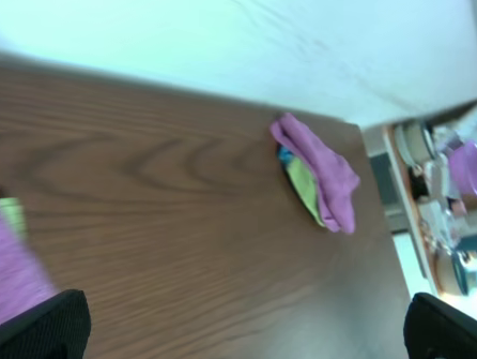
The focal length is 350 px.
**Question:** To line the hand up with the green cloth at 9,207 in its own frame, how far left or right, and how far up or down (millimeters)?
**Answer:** Shift 178mm to the left and 58mm down.

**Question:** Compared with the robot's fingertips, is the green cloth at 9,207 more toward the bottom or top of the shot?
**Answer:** The green cloth at 9,207 is closer to the top edge than the robot's fingertips.

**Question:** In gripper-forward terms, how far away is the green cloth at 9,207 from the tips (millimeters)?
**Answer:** 158mm more.

